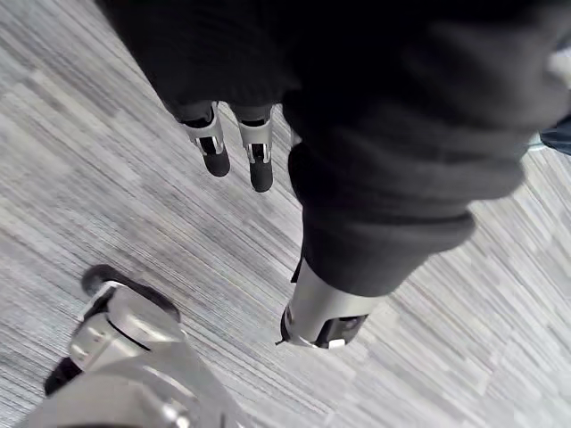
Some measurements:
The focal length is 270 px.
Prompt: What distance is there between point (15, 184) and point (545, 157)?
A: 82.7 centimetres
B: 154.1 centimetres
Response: B

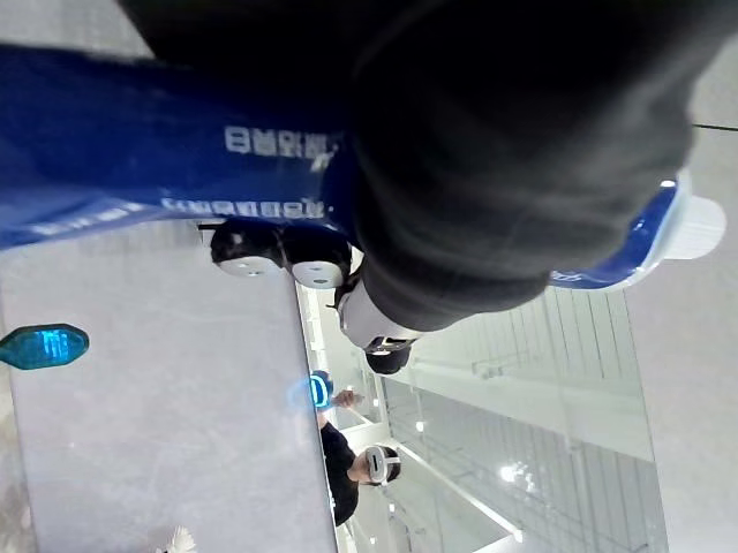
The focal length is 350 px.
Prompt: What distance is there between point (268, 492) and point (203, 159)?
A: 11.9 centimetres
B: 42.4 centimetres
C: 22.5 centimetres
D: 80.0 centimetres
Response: B

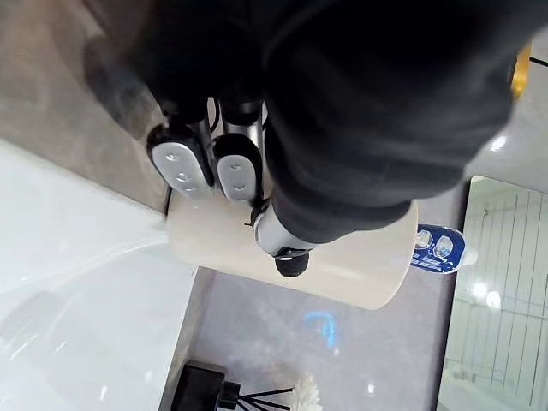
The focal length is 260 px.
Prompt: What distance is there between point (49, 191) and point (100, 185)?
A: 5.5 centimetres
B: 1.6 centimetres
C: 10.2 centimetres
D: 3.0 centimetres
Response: B

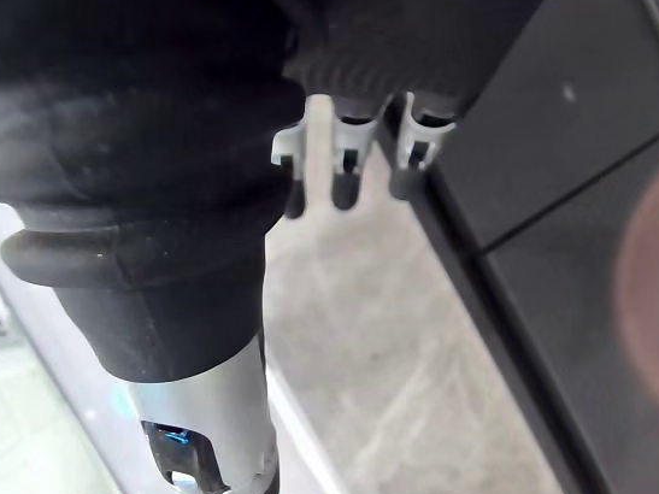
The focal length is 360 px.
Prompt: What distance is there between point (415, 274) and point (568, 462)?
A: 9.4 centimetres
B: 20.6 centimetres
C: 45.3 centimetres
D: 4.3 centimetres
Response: B

